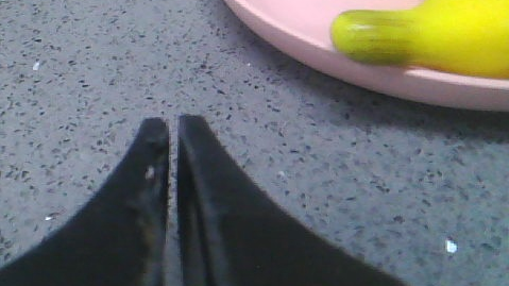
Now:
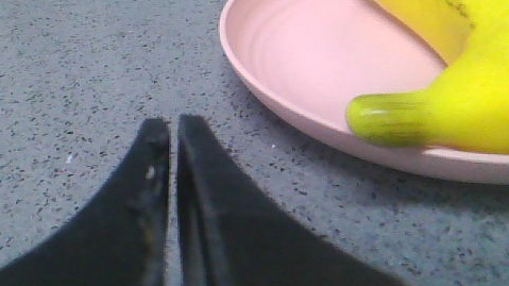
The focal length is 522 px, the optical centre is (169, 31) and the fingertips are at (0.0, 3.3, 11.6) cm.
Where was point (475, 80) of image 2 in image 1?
[468, 2]
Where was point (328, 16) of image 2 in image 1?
out of view
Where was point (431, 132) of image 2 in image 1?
[418, 51]
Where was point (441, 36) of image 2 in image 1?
out of view
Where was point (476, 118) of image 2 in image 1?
[466, 39]
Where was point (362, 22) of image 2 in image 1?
out of view
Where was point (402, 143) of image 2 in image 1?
[385, 61]
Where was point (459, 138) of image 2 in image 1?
[445, 59]
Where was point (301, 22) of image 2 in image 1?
out of view
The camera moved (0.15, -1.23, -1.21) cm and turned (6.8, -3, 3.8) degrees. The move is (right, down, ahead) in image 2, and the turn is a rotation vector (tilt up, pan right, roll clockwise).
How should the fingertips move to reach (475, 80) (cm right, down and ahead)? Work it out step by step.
Match in image 1: (468, 2)
Lens distortion: small
With the camera's turn undone = (468, 2) rotated by (-6.8, 3, -3.8) degrees = (504, 43)
Disparity in y = 43 - 80 = -37 px
Pixels from centre = 43 - 31 = 12 px
Depth = (focal length * move down - pixels from centre * move ahead) / disparity = (522 * (-1.23) - 12 * (-1.21)) / (-37) = (-642.06 - (-14.52)) / (-37) = -627.54 / (-37) = 17.0 cm
Right of the camera ~ 9.8 cm
Down from the camera ~ 1.6 cm
Offset = (right, down, depth) - fingertips = (9.8, 1.6, 17.0) - (0.0, 3.3, 11.6) = (9.8, -1.7, 5.4) cm
Would the fingertips close on that exact spot? no
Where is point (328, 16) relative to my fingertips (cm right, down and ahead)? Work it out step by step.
Match in image 1: out of view, so can't triangulate
Depth ~ 31.2 cm
Right of the camera = (x - centre x) * depth / focal length = (328 - 169) * 31.2 / 522 = 9.5 cm
Down from the camera = (y - centre y) * depth / focal length = (16 - 31) * 31.2 / 522 = -0.9 cm
Offset = (right, down, depth) - fingertips = (9.5, -0.9, 31.2) - (0.0, 3.3, 11.6) = (9.5, -4.2, 19.6) cm
Would the fingertips close on that exact spot? no
